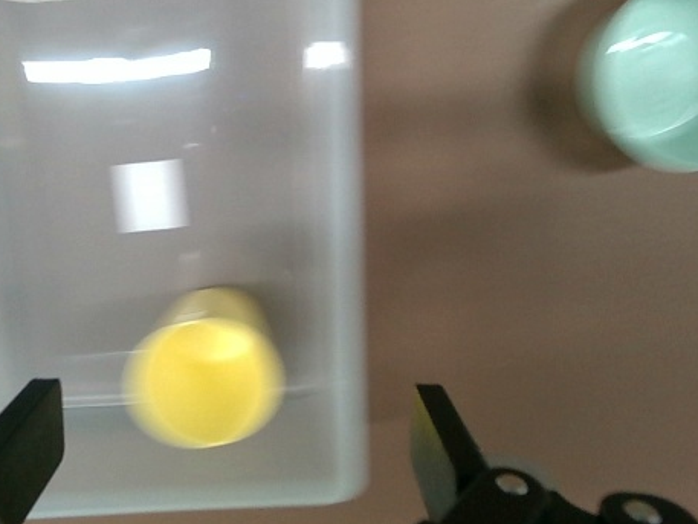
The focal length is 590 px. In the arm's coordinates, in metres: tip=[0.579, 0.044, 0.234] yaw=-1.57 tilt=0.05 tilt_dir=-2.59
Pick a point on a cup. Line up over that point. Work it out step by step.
Cup: pixel (205, 378)
Going straight down, the gripper lands at: (252, 238)
Error right in the picture: about -0.029 m
Error up in the picture: about -0.072 m
Picture right, in the arm's axes = (cos(yaw), sin(yaw)) = (cos(-1.57), sin(-1.57)) = (0.001, -1.000)
Picture up, in the arm's axes = (-sin(yaw), cos(yaw)) = (1.000, 0.001)
Move = error right * picture right + error up * picture up = -0.029 * (0.001, -1.000) + (-0.072) * (1.000, 0.001) = (-0.072, 0.029) m
Goal = tip + move = (0.579, 0.044) + (-0.072, 0.029) = (0.507, 0.073) m
Distance to move = sqrt((-0.072)^2 + 0.029^2) = 0.078 m
Lined up before moving (within 0.02 m)? 0.078 >= 0.02, so no
